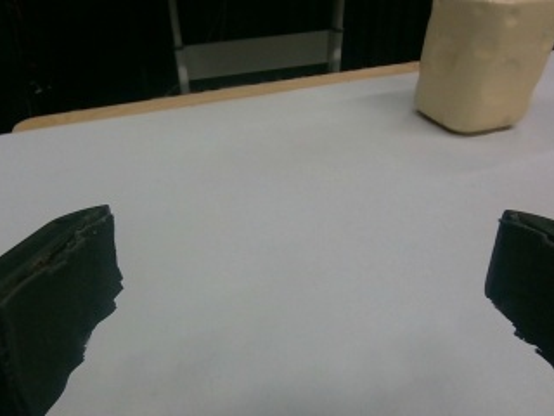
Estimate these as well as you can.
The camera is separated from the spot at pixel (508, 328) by 7.2 inches.
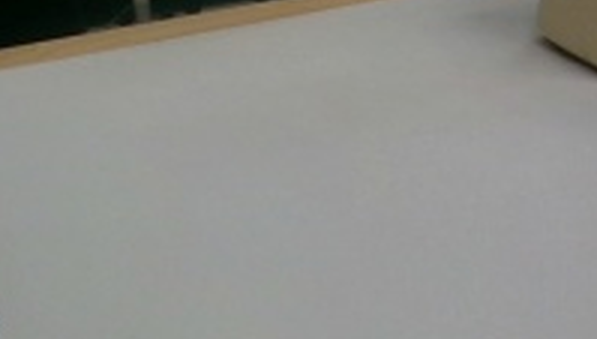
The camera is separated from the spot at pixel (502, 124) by 12.8 inches.
